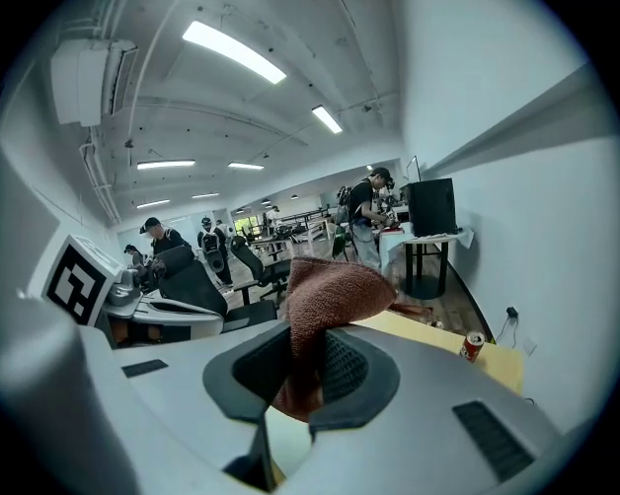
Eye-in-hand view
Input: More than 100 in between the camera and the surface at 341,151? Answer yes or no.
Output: yes
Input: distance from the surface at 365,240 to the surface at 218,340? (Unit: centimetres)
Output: 174.9 cm
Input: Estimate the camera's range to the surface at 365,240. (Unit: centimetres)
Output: 166.4 cm
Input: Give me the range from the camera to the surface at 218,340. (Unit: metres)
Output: 0.064 m
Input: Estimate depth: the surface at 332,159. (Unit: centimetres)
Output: 428.2 cm
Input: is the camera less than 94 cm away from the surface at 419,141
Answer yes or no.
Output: no
